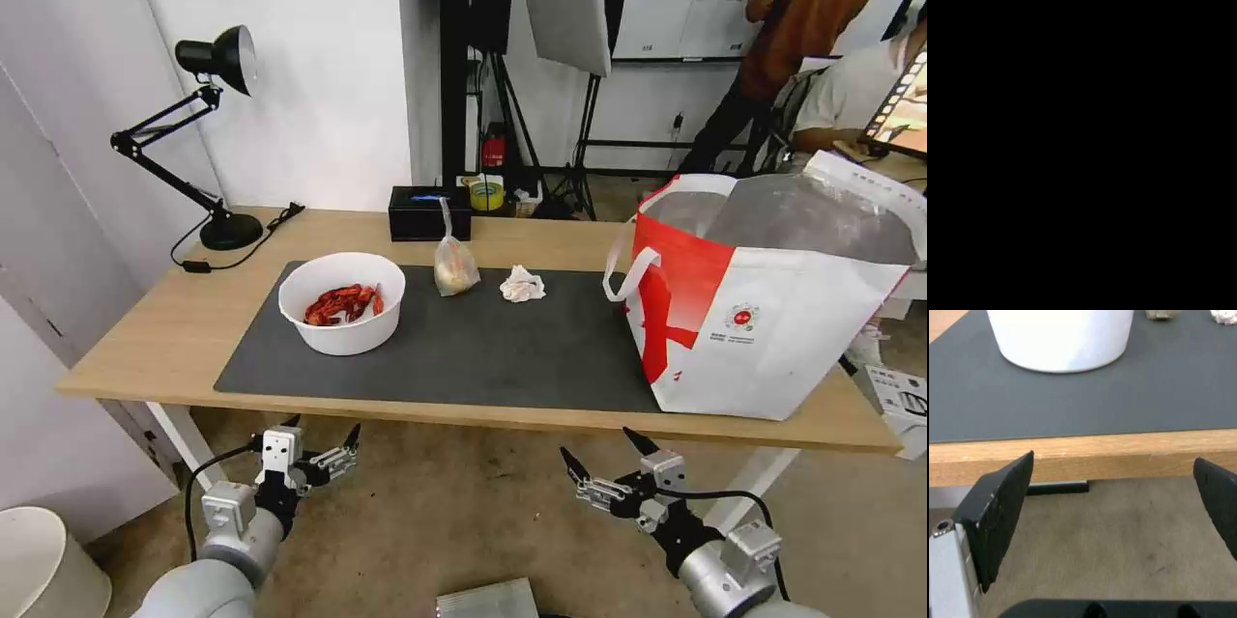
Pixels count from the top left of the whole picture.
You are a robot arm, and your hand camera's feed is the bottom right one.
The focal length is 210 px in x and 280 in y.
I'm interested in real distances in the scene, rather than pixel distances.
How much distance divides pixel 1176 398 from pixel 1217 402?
0.146 ft

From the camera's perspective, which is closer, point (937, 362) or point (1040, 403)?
point (1040, 403)

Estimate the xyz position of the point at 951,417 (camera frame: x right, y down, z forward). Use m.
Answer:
(-0.123, -0.033, 0.202)

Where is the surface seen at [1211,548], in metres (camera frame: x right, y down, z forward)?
(0.566, 0.281, 0.870)

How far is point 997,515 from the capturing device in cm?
9.1

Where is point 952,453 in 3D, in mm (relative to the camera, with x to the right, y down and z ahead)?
(-105, -6, 174)

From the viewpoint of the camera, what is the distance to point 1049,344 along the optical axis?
0.749 feet

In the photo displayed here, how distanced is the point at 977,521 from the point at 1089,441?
11.5 centimetres

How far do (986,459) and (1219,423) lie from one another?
213mm

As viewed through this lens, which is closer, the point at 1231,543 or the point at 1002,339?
the point at 1231,543

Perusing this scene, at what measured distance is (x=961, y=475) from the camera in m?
0.18

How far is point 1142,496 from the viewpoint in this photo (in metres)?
1.09

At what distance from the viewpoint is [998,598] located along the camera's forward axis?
83.0 cm

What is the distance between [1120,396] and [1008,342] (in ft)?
0.46

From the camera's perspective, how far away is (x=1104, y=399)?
0.732 feet

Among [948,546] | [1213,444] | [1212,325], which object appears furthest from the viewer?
[1212,325]

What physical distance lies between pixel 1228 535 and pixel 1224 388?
0.20 m

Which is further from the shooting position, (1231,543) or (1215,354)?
(1215,354)

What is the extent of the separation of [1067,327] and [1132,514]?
891 mm

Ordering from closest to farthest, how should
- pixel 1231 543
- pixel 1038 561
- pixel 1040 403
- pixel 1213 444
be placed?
pixel 1231 543, pixel 1213 444, pixel 1040 403, pixel 1038 561

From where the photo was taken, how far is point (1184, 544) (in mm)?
897

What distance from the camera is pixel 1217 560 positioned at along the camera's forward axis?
836 mm

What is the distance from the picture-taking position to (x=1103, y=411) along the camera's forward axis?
0.685 feet
